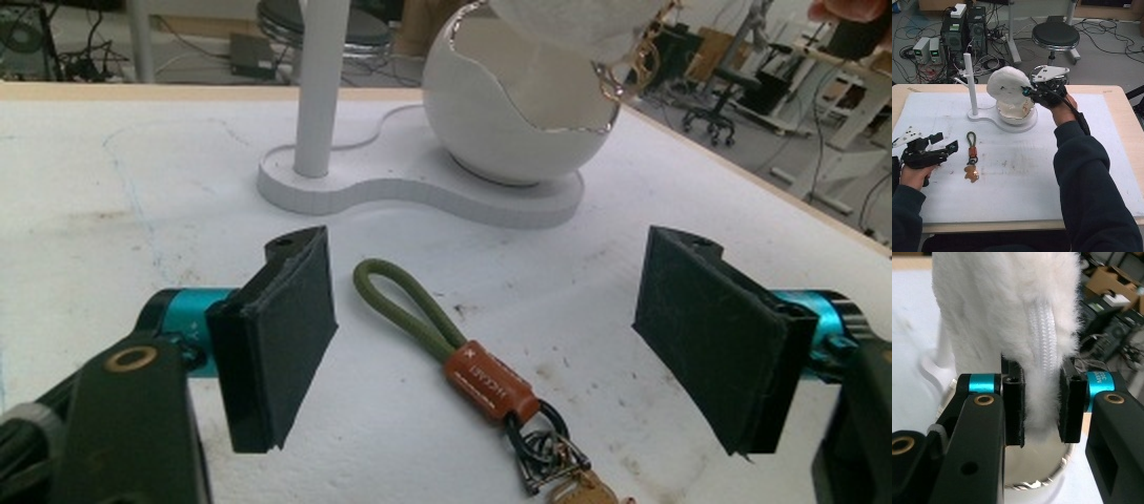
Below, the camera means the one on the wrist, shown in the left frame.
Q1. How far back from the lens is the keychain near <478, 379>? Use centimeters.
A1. about 18.3 centimeters

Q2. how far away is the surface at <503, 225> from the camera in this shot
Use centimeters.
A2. about 30.4 centimeters

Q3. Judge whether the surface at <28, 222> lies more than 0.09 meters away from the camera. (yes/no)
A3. yes

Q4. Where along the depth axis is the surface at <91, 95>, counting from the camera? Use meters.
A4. about 0.300 meters

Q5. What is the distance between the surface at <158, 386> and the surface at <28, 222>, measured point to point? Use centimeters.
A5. about 20.6 centimeters

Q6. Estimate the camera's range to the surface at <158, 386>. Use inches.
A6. about 2.3 inches

